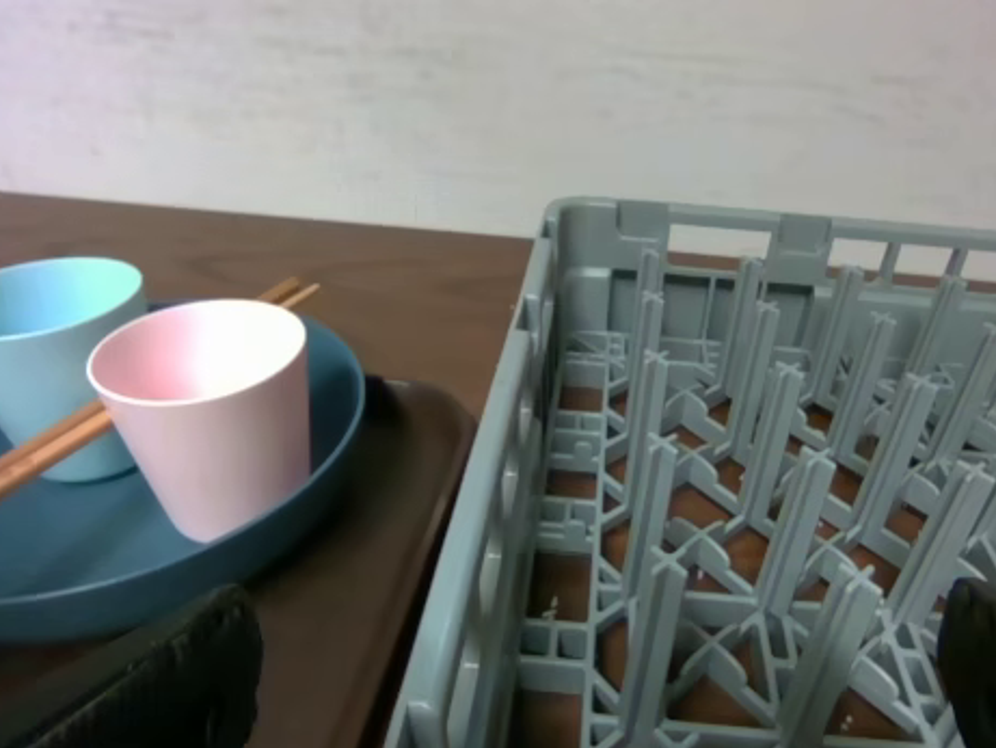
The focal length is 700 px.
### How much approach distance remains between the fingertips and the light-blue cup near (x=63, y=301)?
0.230 meters.

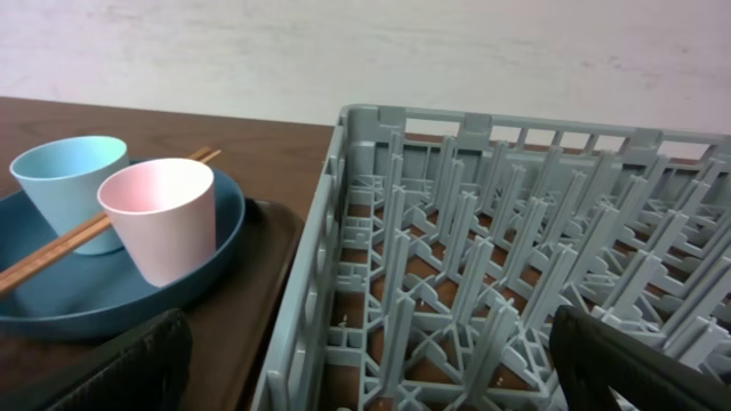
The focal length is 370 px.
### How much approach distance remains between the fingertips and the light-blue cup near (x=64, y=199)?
0.176 meters.

